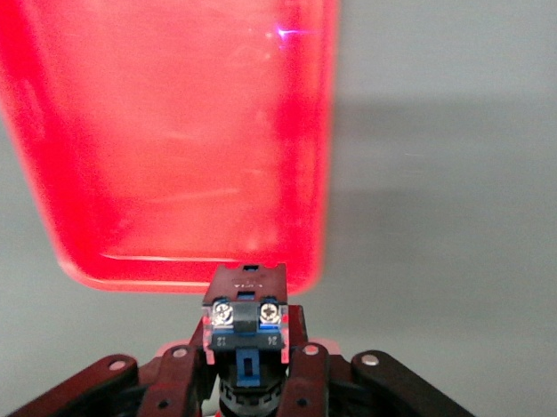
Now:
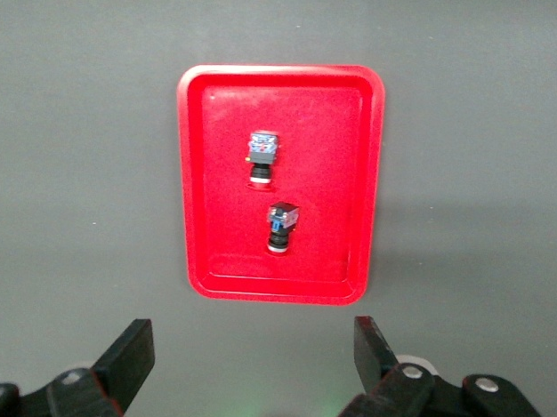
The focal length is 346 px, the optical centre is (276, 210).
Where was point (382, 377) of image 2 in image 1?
on the gripper
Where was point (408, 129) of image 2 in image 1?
[379, 17]
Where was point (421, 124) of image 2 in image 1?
[401, 8]
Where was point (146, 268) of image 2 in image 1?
[10, 250]
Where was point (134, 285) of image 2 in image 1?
[1, 272]
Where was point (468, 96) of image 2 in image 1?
out of view
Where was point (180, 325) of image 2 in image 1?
[78, 316]
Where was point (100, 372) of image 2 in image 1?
on the gripper
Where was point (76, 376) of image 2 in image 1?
on the gripper
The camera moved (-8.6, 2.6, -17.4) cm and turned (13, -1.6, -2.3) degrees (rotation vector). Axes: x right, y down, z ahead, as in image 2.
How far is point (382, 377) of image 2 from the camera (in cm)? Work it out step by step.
In image 1: it moves with the camera, so can't triangulate
Depth ≈ 11.3 cm
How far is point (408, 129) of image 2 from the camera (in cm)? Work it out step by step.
In image 1: (379, 17)
Lens distortion: small
Without the rotation = (379, 17) rotated by (-13, 1.6, 2.3) degrees = (385, 113)
Parallax in x = 385 - 408 = -23 px
Pixels from centre = 385 - 276 = 109 px
Depth = (focal length * move right - pixels from centre * move ahead) / parallax = (346 * (-8.6) - 109 * (-17.4)) / (-23) = (-2975.6 - (-1896.6)) / (-23) = -1079 / (-23) = 46.9 cm
